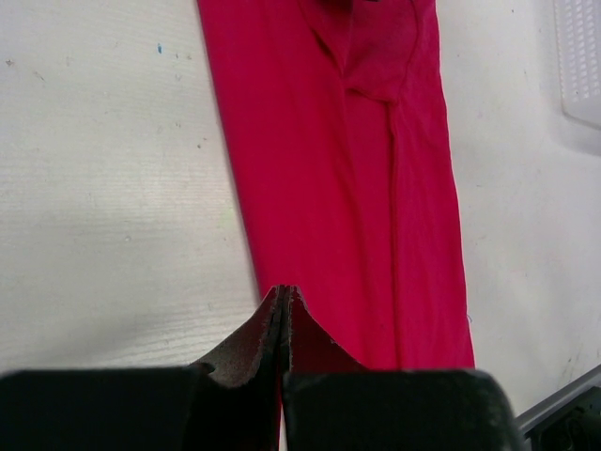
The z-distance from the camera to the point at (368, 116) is 0.315 m.
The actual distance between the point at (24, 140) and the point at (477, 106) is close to 0.423 m.
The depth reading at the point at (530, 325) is 0.457 m.
